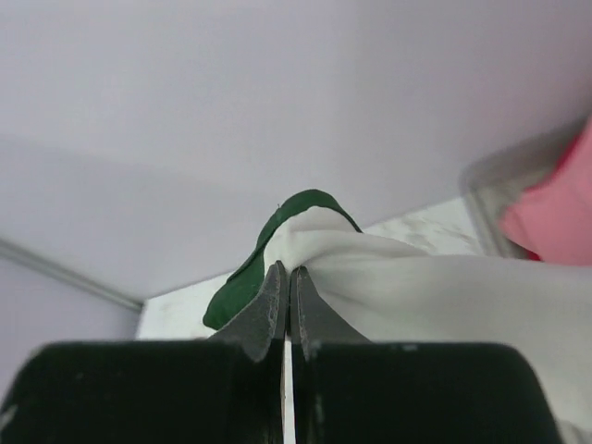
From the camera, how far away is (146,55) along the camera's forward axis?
0.437 meters

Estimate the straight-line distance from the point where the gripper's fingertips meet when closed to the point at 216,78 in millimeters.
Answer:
386

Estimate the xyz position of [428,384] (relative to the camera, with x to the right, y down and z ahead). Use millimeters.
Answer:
(12, 14, 32)

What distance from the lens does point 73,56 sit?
0.438m

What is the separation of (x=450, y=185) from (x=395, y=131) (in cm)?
16.7

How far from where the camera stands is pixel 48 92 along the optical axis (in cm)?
47.8

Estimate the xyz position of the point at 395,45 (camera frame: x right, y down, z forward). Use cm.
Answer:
(11.9, -20.9, 42.3)

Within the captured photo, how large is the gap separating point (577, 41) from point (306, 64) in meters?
0.315

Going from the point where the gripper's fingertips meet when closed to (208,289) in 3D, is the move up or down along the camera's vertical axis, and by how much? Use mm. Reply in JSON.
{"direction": "down", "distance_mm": 142}

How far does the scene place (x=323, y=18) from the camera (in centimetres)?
39.9

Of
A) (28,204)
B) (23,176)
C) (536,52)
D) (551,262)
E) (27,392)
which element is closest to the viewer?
(27,392)

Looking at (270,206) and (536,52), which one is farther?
(270,206)

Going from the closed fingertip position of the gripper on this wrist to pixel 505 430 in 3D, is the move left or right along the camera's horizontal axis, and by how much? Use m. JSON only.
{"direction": "right", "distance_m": 0.019}

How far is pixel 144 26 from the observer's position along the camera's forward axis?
408 mm

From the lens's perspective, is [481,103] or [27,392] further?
[481,103]

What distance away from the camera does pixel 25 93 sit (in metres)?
0.481

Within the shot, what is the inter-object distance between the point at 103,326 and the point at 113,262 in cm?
20.7

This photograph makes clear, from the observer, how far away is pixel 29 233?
75.7 centimetres

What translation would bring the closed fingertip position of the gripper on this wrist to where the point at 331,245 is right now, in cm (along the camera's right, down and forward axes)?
(1.8, -1.1, 1.2)

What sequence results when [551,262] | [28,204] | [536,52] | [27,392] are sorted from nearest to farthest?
[27,392] < [536,52] < [551,262] < [28,204]

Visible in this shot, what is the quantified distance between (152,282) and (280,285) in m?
0.899

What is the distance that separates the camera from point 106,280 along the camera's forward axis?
0.928 meters

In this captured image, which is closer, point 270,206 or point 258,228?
point 270,206

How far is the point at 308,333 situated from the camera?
80 mm

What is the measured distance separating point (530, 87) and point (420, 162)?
0.173 m

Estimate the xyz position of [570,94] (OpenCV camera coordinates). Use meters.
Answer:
(0.365, -0.169, 0.473)

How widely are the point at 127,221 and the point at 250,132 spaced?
13.77 inches
